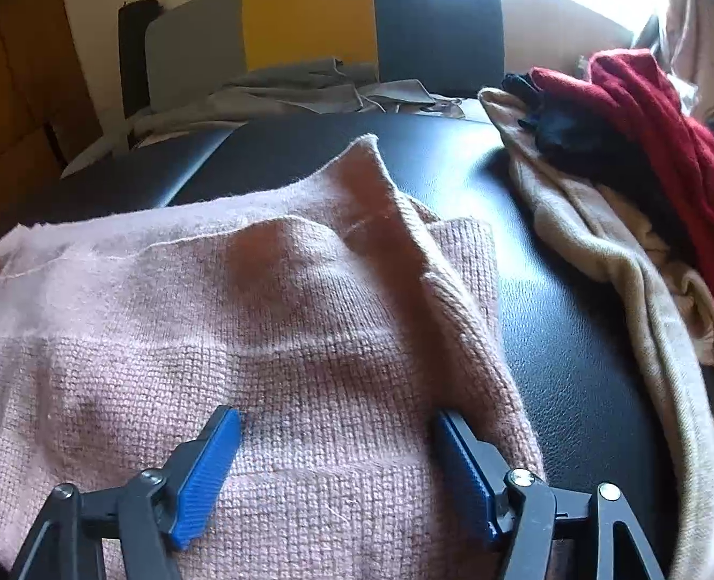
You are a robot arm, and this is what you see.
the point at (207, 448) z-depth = 2.9 in.
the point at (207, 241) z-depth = 6.0 in.
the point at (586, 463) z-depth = 4.2 in.
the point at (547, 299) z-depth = 6.6 in.
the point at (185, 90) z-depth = 29.2 in.
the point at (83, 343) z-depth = 4.1 in.
